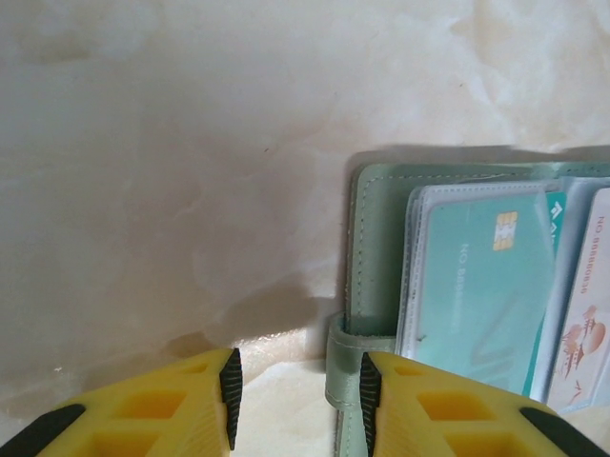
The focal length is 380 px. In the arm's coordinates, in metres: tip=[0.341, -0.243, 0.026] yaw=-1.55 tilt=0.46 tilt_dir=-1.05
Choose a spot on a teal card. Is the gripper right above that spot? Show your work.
Teal card: pixel (490, 252)
Going straight down, the gripper lands at: (285, 345)
Offset right in the image ≈ 0.057 m
Offset up in the image ≈ 0.025 m
Image right, in the arm's axes = (cos(yaw), sin(yaw)) = (cos(-1.55), sin(-1.55)) = (0.021, -1.000)
Image up, in the arm's axes = (-sin(yaw), cos(yaw)) = (1.000, 0.021)
Move = offset right * image right + offset up * image up = 0.057 * (0.021, -1.000) + 0.025 * (1.000, 0.021) = (0.026, -0.056) m
New position = tip + move = (0.341, -0.243) + (0.026, -0.056) = (0.367, -0.299) m
Distance to move = sqrt(0.026^2 + (-0.056)^2) = 0.062 m
Lined up (within 0.02 m)? 0.062 >= 0.02, so no
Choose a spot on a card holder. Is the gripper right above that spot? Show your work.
Card holder: pixel (382, 186)
Going straight down, the gripper lands at: (285, 345)
Offset right in the image ≈ 0.026 m
Offset up in the image ≈ 0.043 m
Image right, in the arm's axes = (cos(yaw), sin(yaw)) = (cos(-1.55), sin(-1.55)) = (0.021, -1.000)
Image up, in the arm's axes = (-sin(yaw), cos(yaw)) = (1.000, 0.021)
Move = offset right * image right + offset up * image up = 0.026 * (0.021, -1.000) + 0.043 * (1.000, 0.021) = (0.044, -0.025) m
New position = tip + move = (0.341, -0.243) + (0.044, -0.025) = (0.385, -0.268) m
Distance to move = sqrt(0.044^2 + (-0.025)^2) = 0.051 m
Lined up (within 0.02 m)? 0.051 >= 0.02, so no
